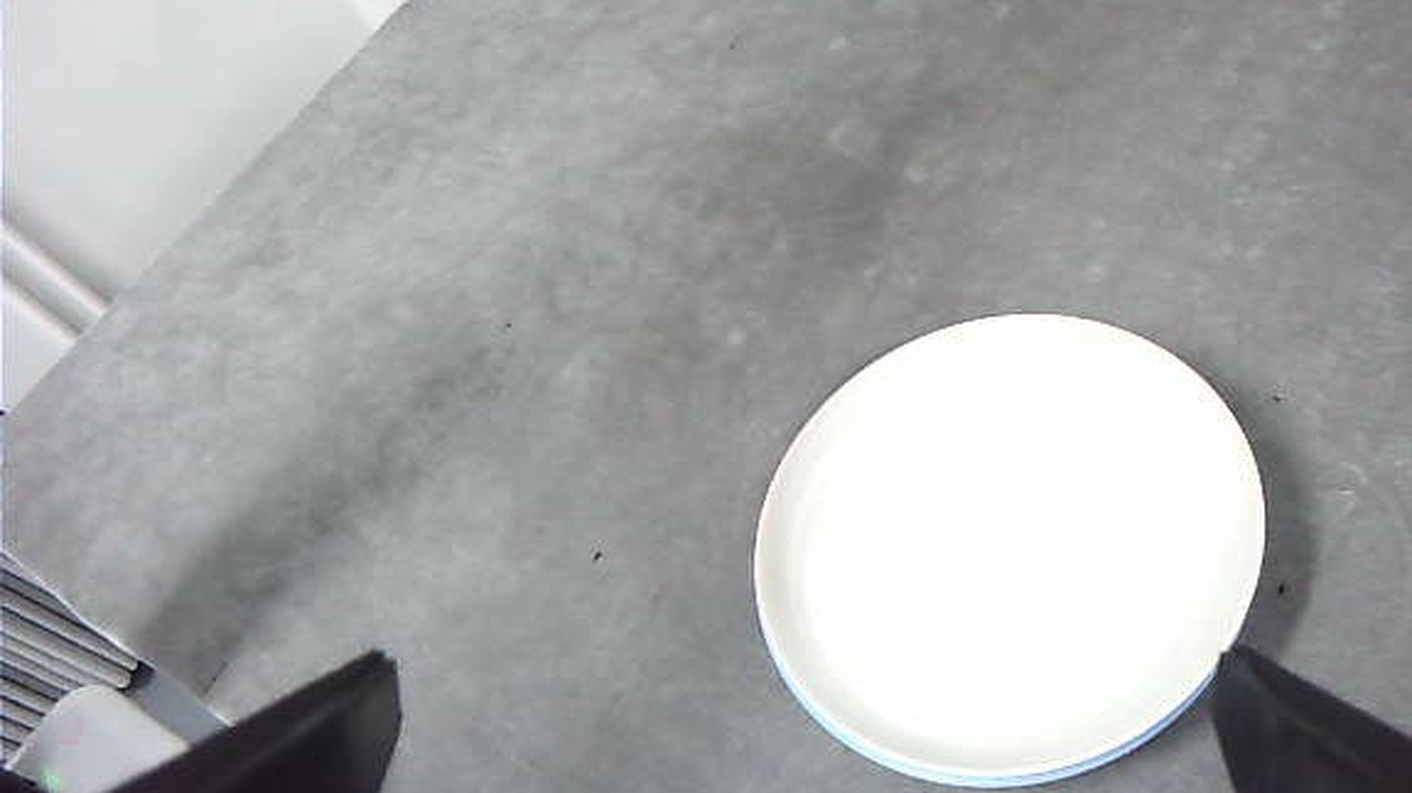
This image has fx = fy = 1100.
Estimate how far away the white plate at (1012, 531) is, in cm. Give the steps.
True size ≈ 19.9 cm
Opposite edges: (755, 549), (1260, 549)
Size in pixels = 1260 - 755 = 505 px
Depth = focal length · true size / size in pixels = 1100 · 19.9 / 505 = 43.3 cm
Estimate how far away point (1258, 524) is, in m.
0.406
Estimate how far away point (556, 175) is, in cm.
69.3
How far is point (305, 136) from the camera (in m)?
0.812
